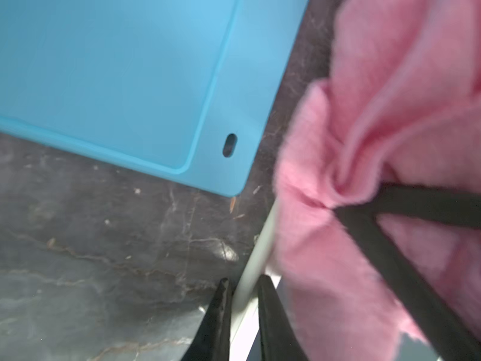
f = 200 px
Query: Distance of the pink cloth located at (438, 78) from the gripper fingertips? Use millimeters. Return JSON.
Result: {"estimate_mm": 105}
